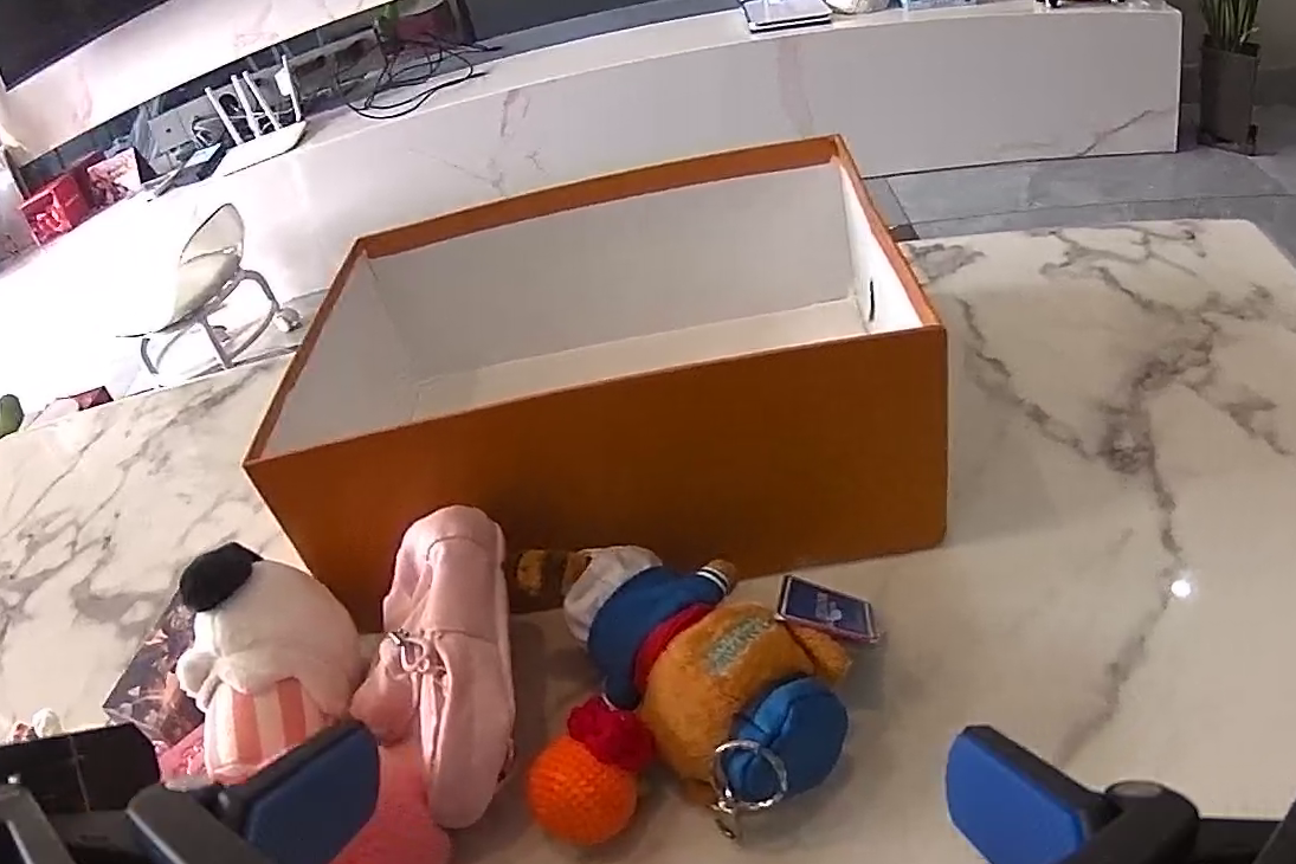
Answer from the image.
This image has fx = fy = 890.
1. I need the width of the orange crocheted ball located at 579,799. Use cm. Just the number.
4.0
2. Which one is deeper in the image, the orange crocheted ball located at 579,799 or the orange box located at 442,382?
orange box
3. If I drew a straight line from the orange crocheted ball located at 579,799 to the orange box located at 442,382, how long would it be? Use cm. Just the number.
34.0
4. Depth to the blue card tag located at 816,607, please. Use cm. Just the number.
34.2
